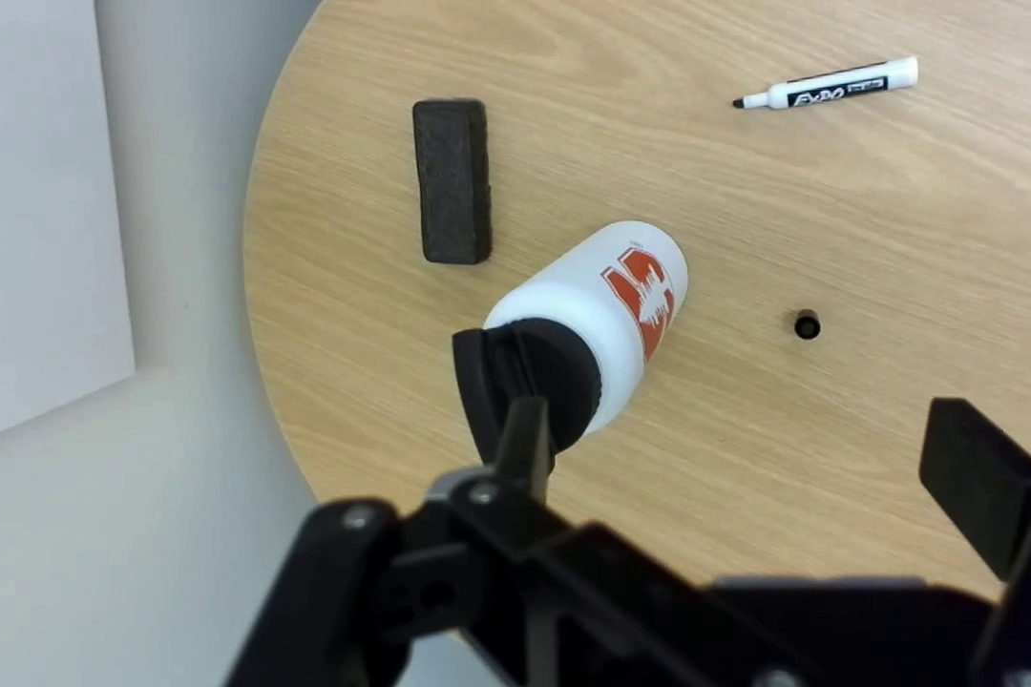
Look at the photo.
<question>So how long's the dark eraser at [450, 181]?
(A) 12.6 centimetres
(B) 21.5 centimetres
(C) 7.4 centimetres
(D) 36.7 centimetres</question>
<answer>(A)</answer>
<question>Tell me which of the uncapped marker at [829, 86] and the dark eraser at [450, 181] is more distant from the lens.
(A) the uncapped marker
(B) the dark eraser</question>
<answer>(B)</answer>
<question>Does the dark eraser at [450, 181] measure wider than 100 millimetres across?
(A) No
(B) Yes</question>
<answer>(A)</answer>
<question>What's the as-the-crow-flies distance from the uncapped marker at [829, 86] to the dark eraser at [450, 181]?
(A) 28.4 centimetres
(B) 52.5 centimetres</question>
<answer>(A)</answer>
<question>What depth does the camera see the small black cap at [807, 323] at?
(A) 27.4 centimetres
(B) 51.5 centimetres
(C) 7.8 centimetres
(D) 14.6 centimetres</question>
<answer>(B)</answer>
